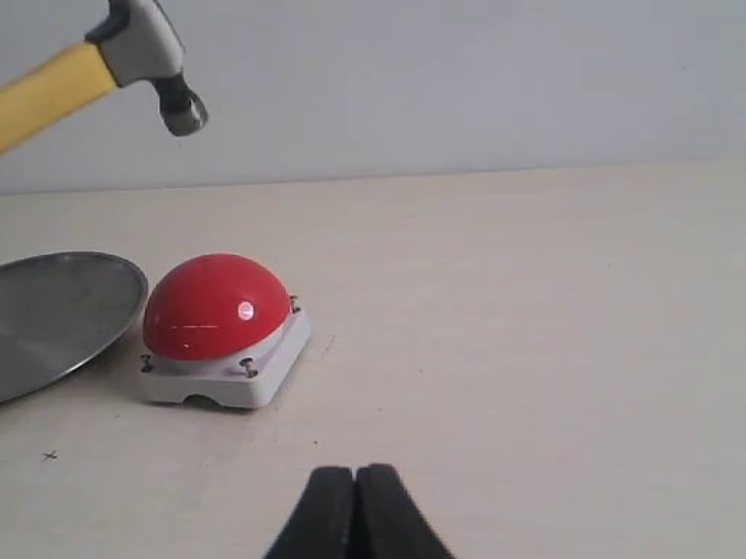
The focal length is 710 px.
Give me the width of the red button at column 222, row 303, please. (in centimetres) Just the number.
8.5

What's the depth to the silver plate at column 6, row 332 in centimetres? Just the number.
55.5

Tell me the distance between the red button at column 222, row 303 and the silver plate at column 6, row 332. (in centimetres) Just the number.
24.5

